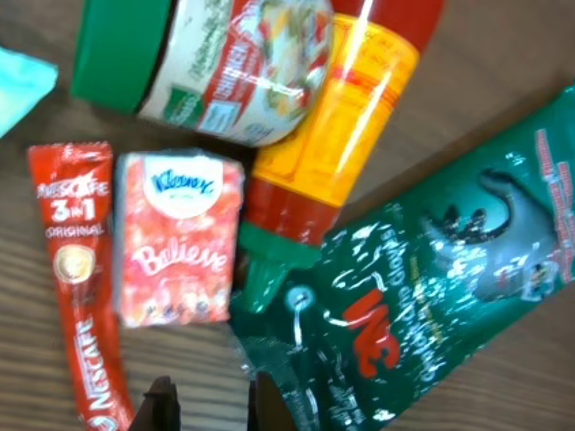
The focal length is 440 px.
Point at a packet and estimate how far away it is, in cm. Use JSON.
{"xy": [432, 272], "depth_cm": 27.0}
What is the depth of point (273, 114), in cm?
16.3
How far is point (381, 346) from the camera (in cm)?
26.9
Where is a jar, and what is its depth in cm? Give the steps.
Location: (208, 65)
Edges: (75, 72), (325, 72)
Span in the image = 325 - 75 = 250 px
True span ≈ 8.7 cm
Distance from the camera = focal length × true span / span in the image = 440 × 8.7 / 250 = 15.3 cm
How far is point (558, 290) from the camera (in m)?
0.311
